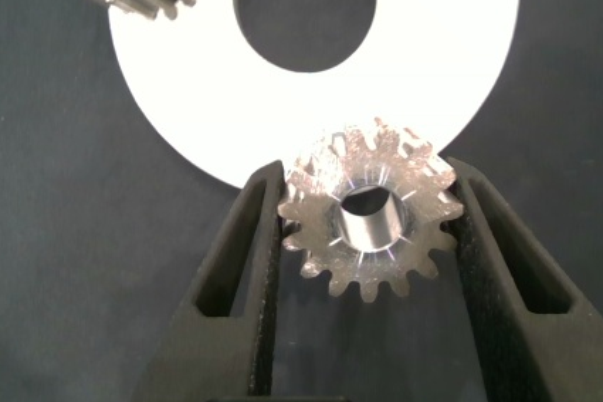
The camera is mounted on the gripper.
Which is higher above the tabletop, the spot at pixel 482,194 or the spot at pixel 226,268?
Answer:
spot at pixel 226,268
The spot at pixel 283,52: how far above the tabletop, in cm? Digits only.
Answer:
0.0
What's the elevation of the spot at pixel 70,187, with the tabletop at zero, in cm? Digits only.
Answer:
0.0
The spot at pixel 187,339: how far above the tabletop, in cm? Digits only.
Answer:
10.3
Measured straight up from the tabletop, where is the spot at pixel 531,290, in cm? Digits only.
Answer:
8.2
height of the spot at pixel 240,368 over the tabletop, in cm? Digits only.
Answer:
10.7
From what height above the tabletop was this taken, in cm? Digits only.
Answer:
16.9
